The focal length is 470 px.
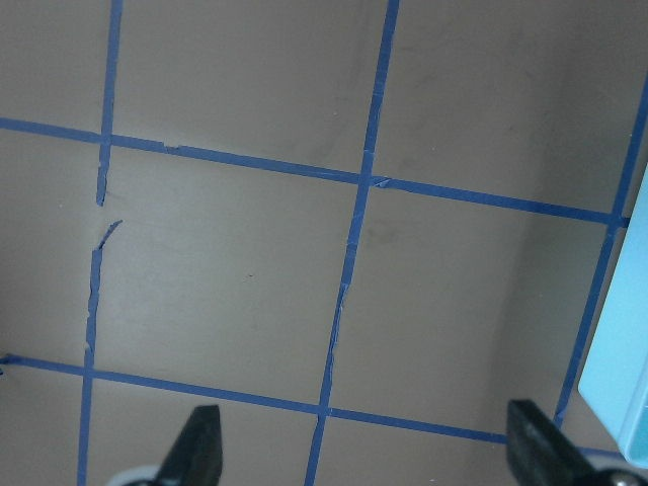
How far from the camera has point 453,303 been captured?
0.462 metres

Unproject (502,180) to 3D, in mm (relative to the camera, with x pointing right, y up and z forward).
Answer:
(165, 58, 439)

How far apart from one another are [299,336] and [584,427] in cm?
30.9

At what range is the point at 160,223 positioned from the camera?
457mm

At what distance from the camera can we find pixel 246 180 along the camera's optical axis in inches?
17.59

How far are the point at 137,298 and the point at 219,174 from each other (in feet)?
0.496

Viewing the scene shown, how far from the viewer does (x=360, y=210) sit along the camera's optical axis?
17.65 inches

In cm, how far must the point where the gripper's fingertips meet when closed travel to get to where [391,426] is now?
35.9

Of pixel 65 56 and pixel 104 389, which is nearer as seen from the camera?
pixel 65 56

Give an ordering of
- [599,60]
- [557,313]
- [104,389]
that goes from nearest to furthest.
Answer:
[599,60] < [557,313] < [104,389]

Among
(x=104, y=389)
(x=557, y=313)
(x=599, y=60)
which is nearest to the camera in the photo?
(x=599, y=60)

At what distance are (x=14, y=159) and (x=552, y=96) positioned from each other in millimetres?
506

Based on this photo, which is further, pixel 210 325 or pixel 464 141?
pixel 210 325

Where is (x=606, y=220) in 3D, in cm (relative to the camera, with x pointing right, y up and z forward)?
(26.4, 2.2, 44.2)

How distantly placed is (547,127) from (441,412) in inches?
11.71

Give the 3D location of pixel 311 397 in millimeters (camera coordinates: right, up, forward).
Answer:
(-15, -159, 486)

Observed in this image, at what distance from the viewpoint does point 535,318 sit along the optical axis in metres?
0.463

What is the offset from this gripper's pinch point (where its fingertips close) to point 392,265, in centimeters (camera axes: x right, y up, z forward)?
(5.3, 3.6, 29.7)

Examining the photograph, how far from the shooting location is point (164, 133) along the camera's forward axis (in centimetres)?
44.1

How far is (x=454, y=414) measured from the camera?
48.4cm

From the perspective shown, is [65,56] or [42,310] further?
[42,310]

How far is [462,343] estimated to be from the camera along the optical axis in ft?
1.542

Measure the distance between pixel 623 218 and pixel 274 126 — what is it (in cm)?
33.8

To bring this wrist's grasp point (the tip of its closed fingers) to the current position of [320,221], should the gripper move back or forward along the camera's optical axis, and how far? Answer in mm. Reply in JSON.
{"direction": "forward", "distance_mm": 291}

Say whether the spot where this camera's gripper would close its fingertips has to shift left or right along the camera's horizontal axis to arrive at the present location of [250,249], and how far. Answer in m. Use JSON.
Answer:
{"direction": "left", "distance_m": 0.085}

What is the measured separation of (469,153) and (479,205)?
49 mm

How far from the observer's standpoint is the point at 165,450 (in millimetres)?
503
